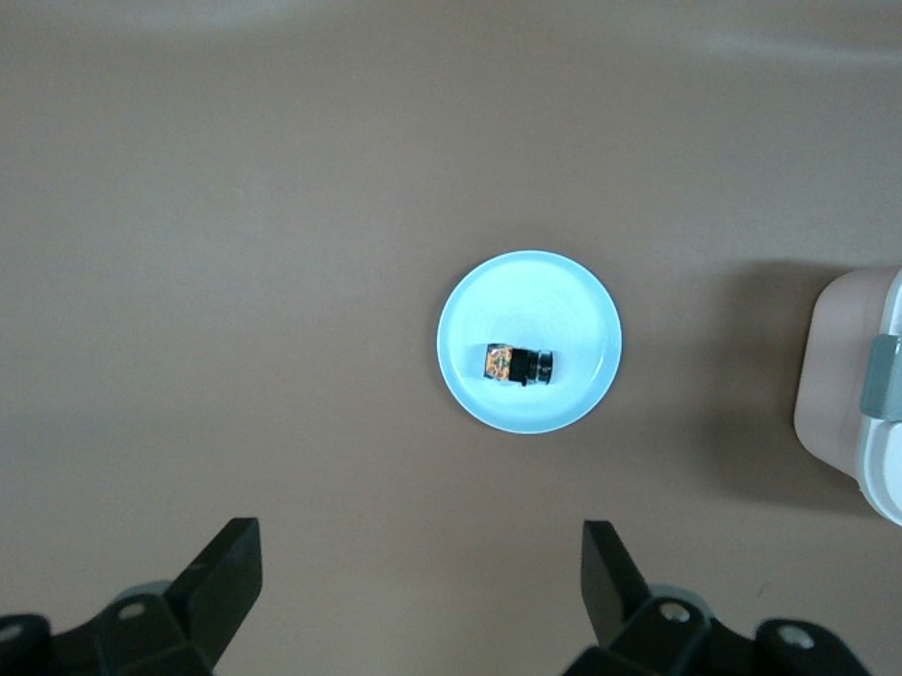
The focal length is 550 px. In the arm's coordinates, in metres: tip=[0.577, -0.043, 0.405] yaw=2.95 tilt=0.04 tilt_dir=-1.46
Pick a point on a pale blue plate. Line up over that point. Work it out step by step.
Pale blue plate: pixel (524, 299)
Spot straight below the gripper: (450, 385)
Gap right in the image: about 0.078 m
Gap up in the image: about 0.087 m
Image right, in the arm's axes = (cos(yaw), sin(yaw)) = (cos(2.95), sin(2.95)) = (-0.982, 0.190)
Image up, in the arm's axes = (-sin(yaw), cos(yaw)) = (-0.190, -0.982)
Move = gap right * image right + gap up * image up = 0.078 * (-0.982, 0.190) + 0.087 * (-0.190, -0.982) = (-0.093, -0.071) m
New position = tip + move = (0.577, -0.043) + (-0.093, -0.071) = (0.484, -0.114) m
Length of the move = sqrt((-0.093)^2 + (-0.071)^2) = 0.117 m
Lined up before moving (within 0.02 m)? 0.117 >= 0.02, so no
